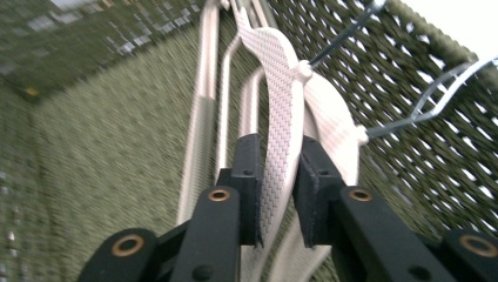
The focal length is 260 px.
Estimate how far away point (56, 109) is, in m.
0.263
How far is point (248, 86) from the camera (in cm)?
24.6
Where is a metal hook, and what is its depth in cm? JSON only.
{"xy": [468, 68], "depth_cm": 10.6}
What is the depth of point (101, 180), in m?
0.225
